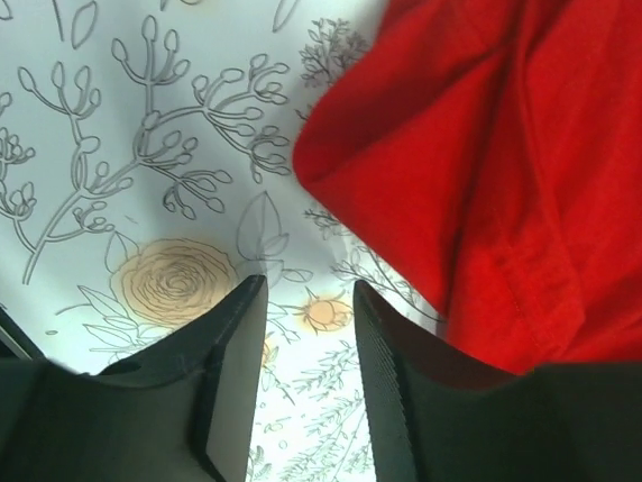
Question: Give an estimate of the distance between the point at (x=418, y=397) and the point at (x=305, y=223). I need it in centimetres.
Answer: 8.7

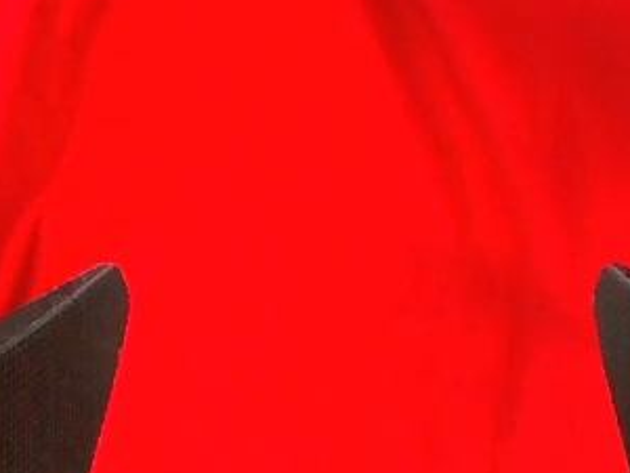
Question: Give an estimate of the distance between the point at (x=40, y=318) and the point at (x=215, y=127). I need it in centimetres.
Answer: 17.1

